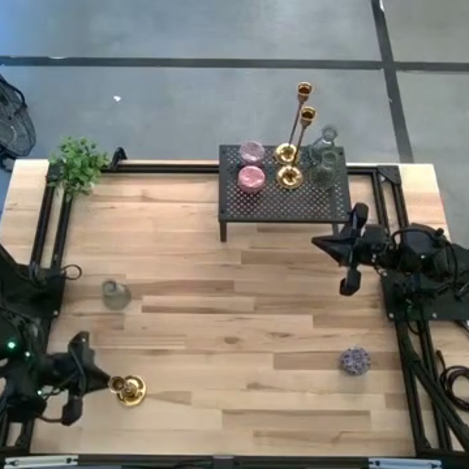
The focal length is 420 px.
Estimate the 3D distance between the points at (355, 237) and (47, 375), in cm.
64.8
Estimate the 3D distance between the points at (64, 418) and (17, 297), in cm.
29.2
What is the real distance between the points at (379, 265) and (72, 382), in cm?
63.6
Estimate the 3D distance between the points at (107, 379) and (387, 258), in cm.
61.6
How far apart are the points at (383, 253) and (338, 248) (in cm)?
9.3
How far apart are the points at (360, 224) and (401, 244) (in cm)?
10.4
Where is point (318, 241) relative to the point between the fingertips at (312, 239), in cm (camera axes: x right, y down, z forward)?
1.1, 0.5, -1.0
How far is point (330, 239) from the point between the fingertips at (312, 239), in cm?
3.6
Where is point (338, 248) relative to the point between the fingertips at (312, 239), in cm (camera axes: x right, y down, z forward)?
4.6, 1.8, -2.4
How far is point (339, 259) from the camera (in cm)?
85.3
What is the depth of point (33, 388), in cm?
70.3
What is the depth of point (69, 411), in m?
0.754
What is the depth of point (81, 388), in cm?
79.6
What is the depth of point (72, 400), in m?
0.767
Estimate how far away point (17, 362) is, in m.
0.721
